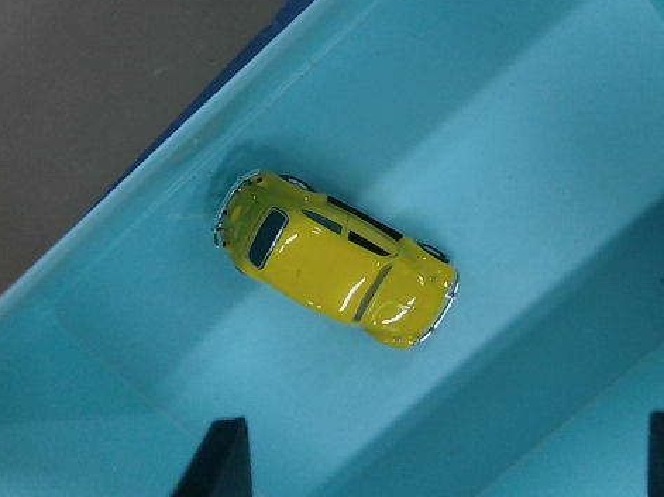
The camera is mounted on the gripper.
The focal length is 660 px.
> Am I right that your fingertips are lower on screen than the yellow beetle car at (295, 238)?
Yes.
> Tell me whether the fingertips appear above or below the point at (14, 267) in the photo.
Below.
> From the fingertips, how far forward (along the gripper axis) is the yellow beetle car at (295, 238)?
4.5 in.
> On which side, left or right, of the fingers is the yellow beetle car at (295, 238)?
Left.
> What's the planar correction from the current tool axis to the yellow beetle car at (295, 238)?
Left by 2.1 in / up by 1.0 in.
